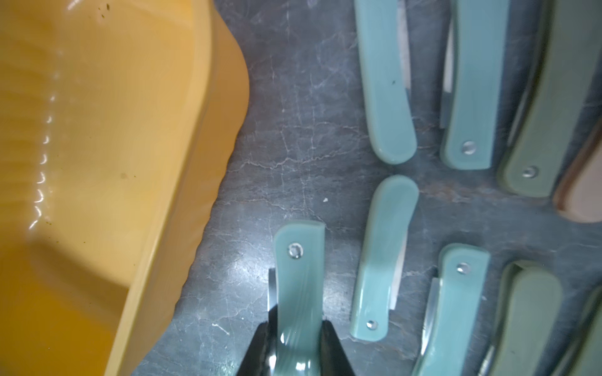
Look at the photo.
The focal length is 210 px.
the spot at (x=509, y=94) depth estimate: 111 millimetres
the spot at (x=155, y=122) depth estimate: 151 millimetres
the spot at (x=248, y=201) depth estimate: 147 millimetres
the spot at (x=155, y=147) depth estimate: 153 millimetres
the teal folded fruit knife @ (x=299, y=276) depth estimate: 81 millimetres
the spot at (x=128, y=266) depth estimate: 171 millimetres
